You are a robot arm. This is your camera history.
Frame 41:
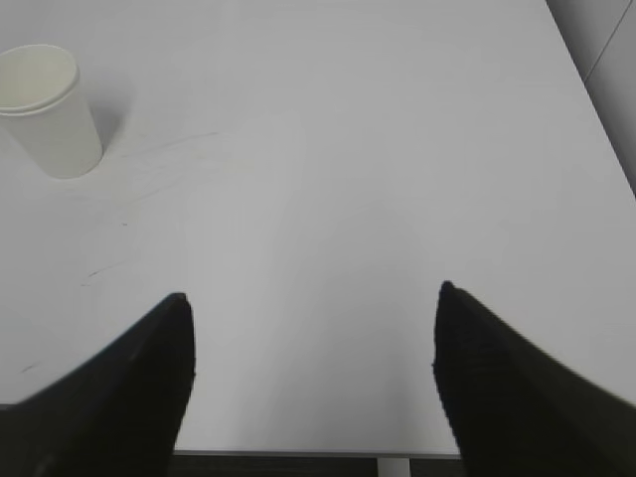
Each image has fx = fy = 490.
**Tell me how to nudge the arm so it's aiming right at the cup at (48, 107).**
Left by 18.5 cm, then up by 0.2 cm

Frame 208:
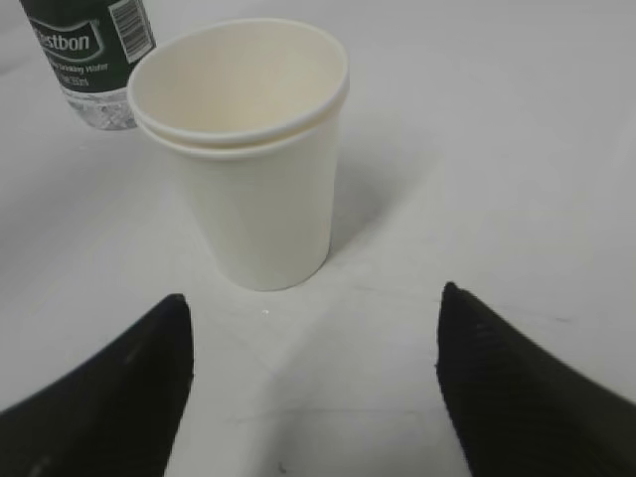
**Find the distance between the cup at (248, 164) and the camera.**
About 14.7 cm

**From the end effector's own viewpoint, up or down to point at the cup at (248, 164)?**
Up

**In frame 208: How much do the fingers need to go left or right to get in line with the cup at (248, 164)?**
Left by 1.9 cm

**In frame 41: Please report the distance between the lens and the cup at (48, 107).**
About 34.9 cm

